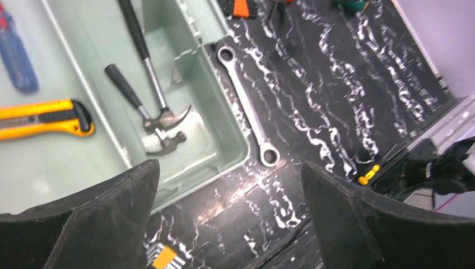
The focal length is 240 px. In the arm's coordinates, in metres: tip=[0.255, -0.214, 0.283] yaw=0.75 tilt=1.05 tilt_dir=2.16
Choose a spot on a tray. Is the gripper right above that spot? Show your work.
Tray: pixel (71, 162)
Where the gripper would land: (188, 170)
Offset right in the image ≈ -0.132 m
Offset up in the image ≈ 0.005 m
Image right, in the arm's axes = (cos(yaw), sin(yaw)) = (cos(0.75), sin(0.75)) = (0.732, 0.682)
Image up, in the arm's axes = (-sin(yaw), cos(yaw)) = (-0.682, 0.732)
Move = offset right × image right + offset up × image up = -0.132 × (0.732, 0.682) + 0.005 × (-0.682, 0.732) = (-0.100, -0.086) m
Target = tip + move = (0.255, -0.214) + (-0.100, -0.086) = (0.155, -0.300) m
Distance to move = √((-0.100)² + (-0.086)²) = 0.132 m
Lined up (within 0.02 m)? 0.132 ≥ 0.02, so no
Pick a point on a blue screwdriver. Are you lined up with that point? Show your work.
Blue screwdriver: pixel (17, 63)
Where the gripper would land: (188, 170)
Offset right in the image ≈ -0.183 m
Offset up in the image ≈ 0.102 m
Image right, in the arm's axes = (cos(yaw), sin(yaw)) = (cos(0.75), sin(0.75)) = (0.732, 0.682)
Image up, in the arm's axes = (-sin(yaw), cos(yaw)) = (-0.682, 0.732)
Move = offset right × image right + offset up × image up = -0.183 × (0.732, 0.682) + 0.102 × (-0.682, 0.732) = (-0.204, -0.050) m
Target = tip + move = (0.255, -0.214) + (-0.204, -0.050) = (0.051, -0.264) m
Distance to move = √((-0.204)² + (-0.050)²) = 0.210 m
Lined up (within 0.02 m)? 0.210 ≥ 0.02, so no
